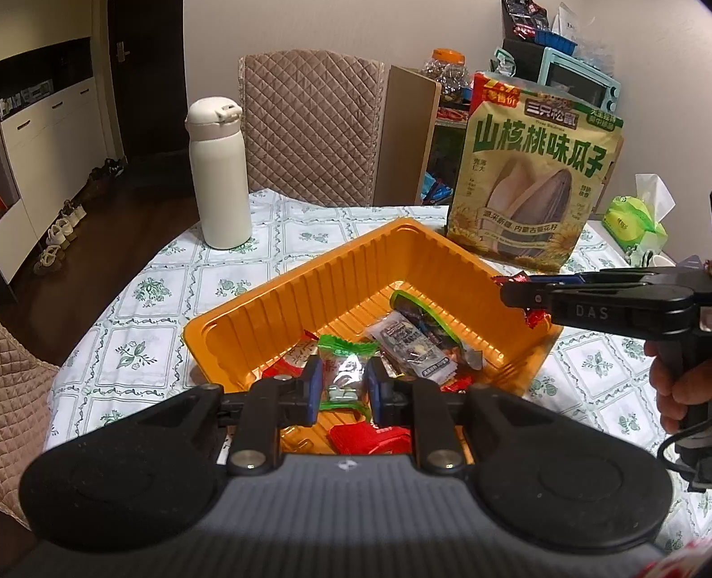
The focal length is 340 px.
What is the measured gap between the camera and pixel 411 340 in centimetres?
30.4

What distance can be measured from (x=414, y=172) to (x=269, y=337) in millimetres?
864

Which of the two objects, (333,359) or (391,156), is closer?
(333,359)

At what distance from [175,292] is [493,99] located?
41.6 cm

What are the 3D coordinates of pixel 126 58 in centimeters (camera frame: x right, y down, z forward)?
(-185.3, -186.6, 173.5)

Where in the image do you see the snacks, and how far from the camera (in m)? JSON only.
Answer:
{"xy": [414, 343], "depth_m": 0.302}

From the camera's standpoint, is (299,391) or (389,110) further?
(389,110)

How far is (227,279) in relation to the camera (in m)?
0.369

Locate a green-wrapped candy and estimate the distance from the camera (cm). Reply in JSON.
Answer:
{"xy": [344, 372], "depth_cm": 14.4}

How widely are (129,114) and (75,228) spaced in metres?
1.197

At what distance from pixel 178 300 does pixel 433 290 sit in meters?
0.288

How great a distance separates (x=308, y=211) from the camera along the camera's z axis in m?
0.495

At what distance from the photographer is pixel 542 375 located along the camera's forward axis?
310 millimetres

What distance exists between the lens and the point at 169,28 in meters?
1.655

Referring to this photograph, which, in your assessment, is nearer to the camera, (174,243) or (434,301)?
(434,301)

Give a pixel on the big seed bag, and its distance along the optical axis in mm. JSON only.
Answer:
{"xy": [531, 177], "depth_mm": 344}

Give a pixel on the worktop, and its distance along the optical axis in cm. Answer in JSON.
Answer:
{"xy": [144, 312], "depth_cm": 31.9}

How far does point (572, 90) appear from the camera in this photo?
0.889m

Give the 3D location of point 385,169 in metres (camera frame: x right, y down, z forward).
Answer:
(0.116, -0.463, 1.239)

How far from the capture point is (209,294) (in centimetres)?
34.9

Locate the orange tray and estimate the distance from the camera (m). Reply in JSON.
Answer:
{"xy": [284, 303], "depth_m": 0.290}

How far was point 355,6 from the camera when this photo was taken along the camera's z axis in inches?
32.88
